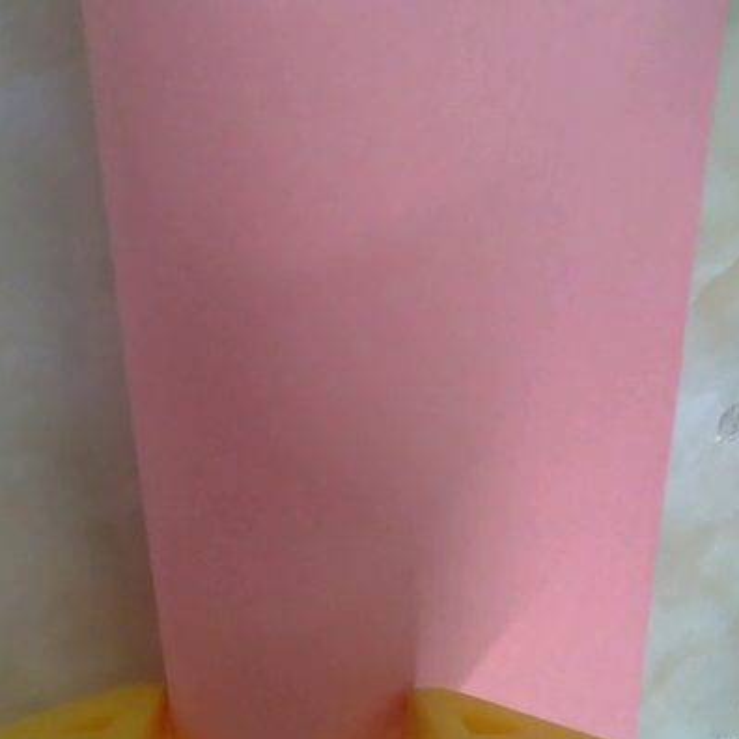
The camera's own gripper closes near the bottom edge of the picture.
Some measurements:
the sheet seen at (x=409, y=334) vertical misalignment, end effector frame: up by 0.045 m
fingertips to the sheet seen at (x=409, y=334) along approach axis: 0.019 m
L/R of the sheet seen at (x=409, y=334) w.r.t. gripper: right
